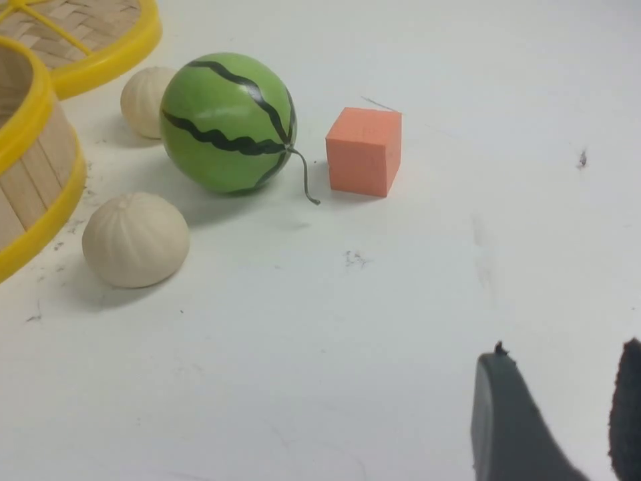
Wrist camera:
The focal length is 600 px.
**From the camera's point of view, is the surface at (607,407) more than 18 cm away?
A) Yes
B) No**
A

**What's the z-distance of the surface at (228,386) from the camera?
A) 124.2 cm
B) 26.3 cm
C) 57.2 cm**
B

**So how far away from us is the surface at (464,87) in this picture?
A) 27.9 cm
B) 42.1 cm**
B

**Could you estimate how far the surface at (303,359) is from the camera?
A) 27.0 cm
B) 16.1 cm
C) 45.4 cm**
A

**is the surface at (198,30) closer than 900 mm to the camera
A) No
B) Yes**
B

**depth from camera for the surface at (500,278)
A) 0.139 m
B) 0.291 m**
B

